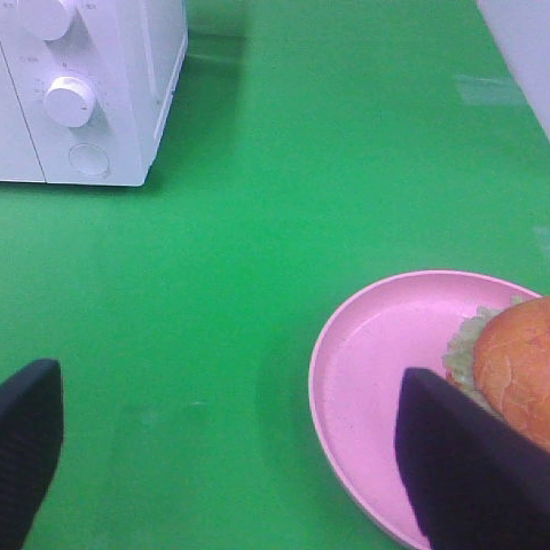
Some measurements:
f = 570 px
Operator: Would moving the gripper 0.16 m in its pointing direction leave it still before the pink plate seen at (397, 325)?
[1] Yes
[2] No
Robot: 1
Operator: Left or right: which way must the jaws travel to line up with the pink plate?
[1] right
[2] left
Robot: 1
